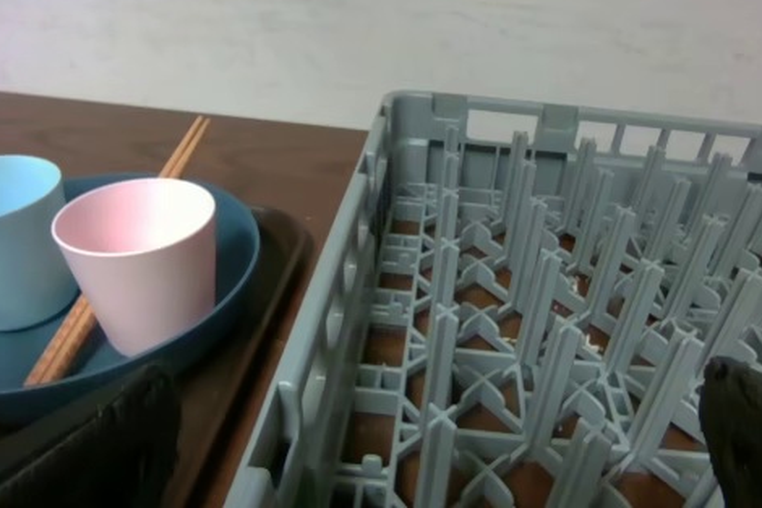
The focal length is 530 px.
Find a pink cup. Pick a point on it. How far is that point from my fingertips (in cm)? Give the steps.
Where the fingertips would meet: at (426, 406), depth: about 9.5 cm
Pink cup: at (135, 231), depth: about 30.6 cm
Ahead = object depth - fingertip depth = 30.6 - 9.5 = 21.1 cm
Right of the fingertips: about -17.1 cm
Down from the fingertips: about -2.4 cm
Distance = sqrt(ahead^2 + right^2 + down^2) = sqrt(21.1^2 + (-17.1)^2 + (-2.4)^2) = 27.3 cm
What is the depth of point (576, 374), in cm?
30.6
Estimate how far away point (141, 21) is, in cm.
58.0
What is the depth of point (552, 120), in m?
0.45
